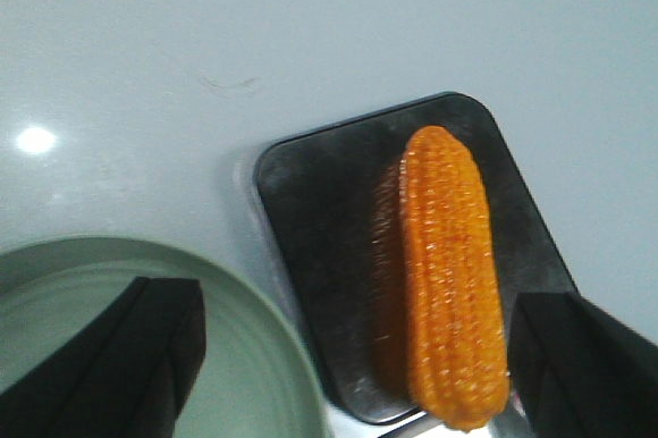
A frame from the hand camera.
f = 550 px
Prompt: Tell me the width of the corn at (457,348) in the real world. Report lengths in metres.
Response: About 0.038 m

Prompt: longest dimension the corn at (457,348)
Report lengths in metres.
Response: About 0.130 m

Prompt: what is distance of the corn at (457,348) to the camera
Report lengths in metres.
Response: About 0.224 m

